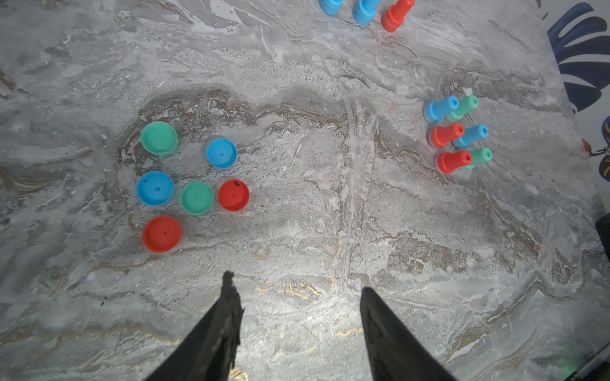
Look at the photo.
> how far is the green cap @ (157, 137) off the gripper line vertically in the hand cam
Measure in centimetres.
Seen from the wrist camera, the green cap @ (157, 137) sits off the gripper axis vertically, at 3.7 cm up.
> In the wrist cam, what up/down offset separates the end effector's pointing axis from the blue cap @ (155, 188) (centimetres)?
In the gripper's frame, the blue cap @ (155, 188) sits relative to its pointing line, up or down, at 0.3 cm up.
> Please report the distance between the lens and the blue cap @ (155, 188). Measure in centimetres.
Along the camera's viewing axis, the blue cap @ (155, 188) is 17.4 cm out.
